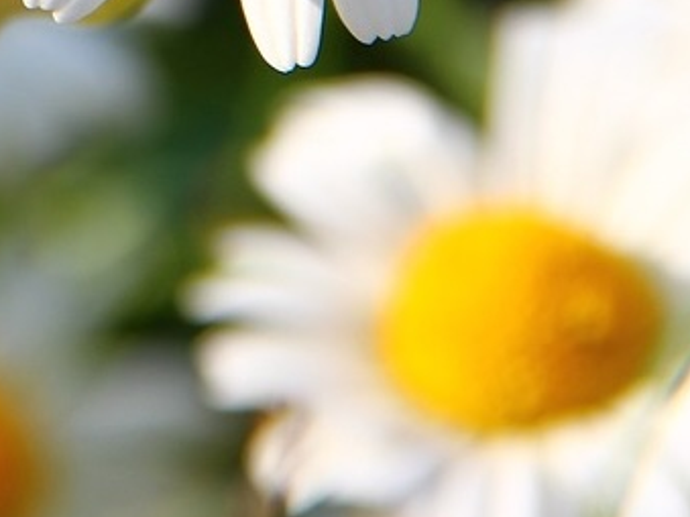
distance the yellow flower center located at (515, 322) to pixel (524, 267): 6 millimetres
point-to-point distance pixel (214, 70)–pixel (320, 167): 83 millimetres
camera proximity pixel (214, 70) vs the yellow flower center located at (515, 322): the yellow flower center located at (515, 322)
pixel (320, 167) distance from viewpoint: 230 millimetres
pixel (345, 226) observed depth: 227 millimetres
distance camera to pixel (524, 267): 219 millimetres
